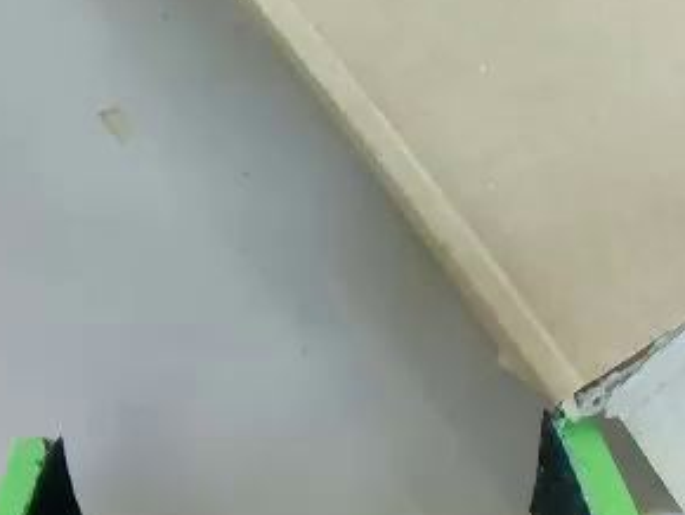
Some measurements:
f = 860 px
Input: In three-dimensional space, how far apart are the point at column 180, row 246 and the point at column 438, row 126? Reply in plain English.
Output: ~0.129 meters
Input: In terms of depth, which comes first from the camera: the point at column 180, row 308 or the point at column 438, row 126? Reply in plain English.
Output: I'd say the point at column 438, row 126.
Input: How far is it from the point at column 539, row 409 over to the point at column 608, row 386? Reply in plain English.
Output: My estimate is 0.104 meters.
Input: Find the depth of the point at column 180, row 246. Reply in plain English.
Output: Looks like 0.247 meters.
Input: Depth estimate for the point at column 487, row 490, please. Reply in plain English.
Output: Maybe 0.239 meters.
Input: Looking at this photo, what's the depth of the point at column 291, row 360? Reply in plain English.
Output: About 0.244 meters from the camera.
Input: Which sits closer to the camera, the point at column 608, row 386 or the point at column 539, row 409, in this frame? Reply in plain English.
Output: Closer: the point at column 608, row 386
Input: How much is the distance from the point at column 180, row 308 to the point at column 487, row 490? Reply in plain English.
Output: My estimate is 0.103 meters.
